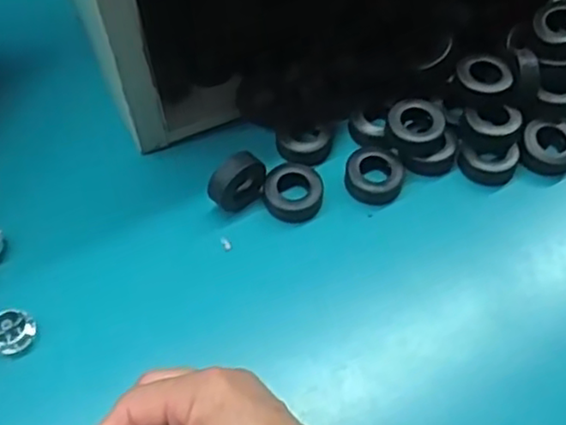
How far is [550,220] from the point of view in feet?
1.49

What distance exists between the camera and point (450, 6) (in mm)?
508

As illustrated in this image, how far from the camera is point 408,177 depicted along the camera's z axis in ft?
1.54

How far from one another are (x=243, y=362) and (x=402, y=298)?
0.339ft

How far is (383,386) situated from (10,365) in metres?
0.21

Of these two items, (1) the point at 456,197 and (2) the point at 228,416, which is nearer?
(2) the point at 228,416

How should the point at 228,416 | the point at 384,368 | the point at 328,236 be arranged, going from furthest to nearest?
the point at 328,236 → the point at 384,368 → the point at 228,416

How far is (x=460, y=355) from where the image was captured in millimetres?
393

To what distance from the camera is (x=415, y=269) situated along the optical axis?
431 mm

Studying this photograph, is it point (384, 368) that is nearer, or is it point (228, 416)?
point (228, 416)

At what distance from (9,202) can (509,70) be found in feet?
1.15

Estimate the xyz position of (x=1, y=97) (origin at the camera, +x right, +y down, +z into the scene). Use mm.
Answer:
(-212, -87, 521)

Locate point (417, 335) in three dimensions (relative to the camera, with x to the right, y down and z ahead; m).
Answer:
(0.078, 0.071, 0.400)

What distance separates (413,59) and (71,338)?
0.30 meters

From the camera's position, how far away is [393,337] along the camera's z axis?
40.1 cm

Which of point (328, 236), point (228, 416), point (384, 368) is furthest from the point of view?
point (328, 236)

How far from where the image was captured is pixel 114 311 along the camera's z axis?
0.41 meters

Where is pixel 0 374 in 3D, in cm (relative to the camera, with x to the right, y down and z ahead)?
(-15.7, 9.0, 38.9)

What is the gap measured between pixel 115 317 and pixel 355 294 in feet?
0.47

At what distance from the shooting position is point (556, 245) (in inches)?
17.40

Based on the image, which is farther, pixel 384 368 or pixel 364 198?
pixel 364 198

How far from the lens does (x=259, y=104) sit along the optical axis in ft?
1.61

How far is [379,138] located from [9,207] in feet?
0.83
